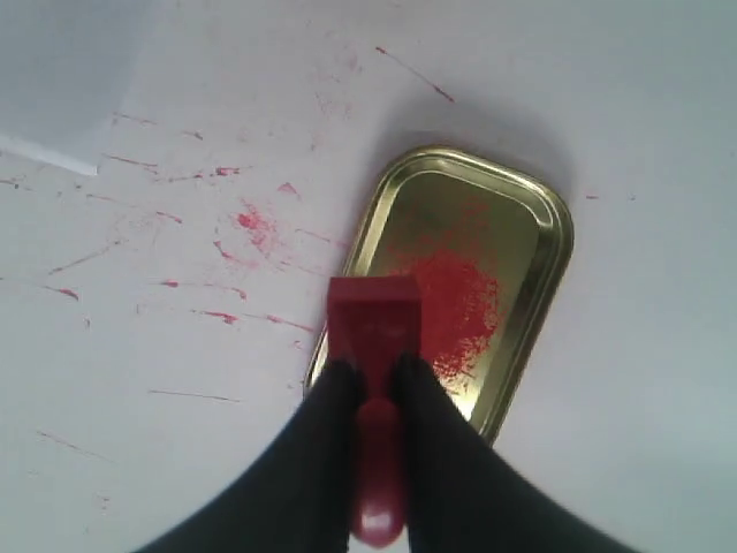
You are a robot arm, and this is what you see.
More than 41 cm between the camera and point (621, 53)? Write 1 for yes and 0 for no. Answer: 0
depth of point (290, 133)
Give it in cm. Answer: Point (290, 133) sits about 23.0 cm away.
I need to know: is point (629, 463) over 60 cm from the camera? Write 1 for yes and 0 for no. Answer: 0
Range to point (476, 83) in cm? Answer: I'd estimate 22.7 cm.
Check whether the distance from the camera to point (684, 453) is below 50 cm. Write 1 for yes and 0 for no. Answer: 1
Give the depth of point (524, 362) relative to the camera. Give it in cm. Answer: About 24.3 cm from the camera.
